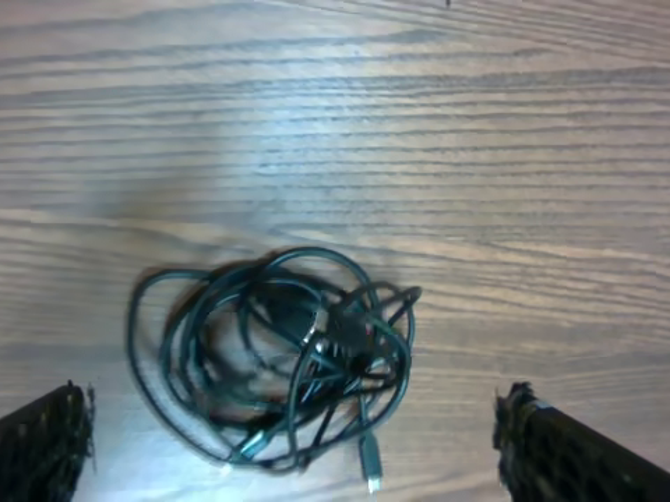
**Question:** I'm checking: point [155, 419] further than 10 centimeters from the camera? Format: JSON
**Answer:** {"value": true}

**Question:** I'd like to know the distance between point [522, 38] and point [155, 419]. (Unit: centimetres) Format: JSON
**Answer:** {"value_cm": 31.5}

**Question:** Answer this for the image: point [522, 38] closer to the camera than point [605, 279]? Format: JSON
**Answer:** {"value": true}

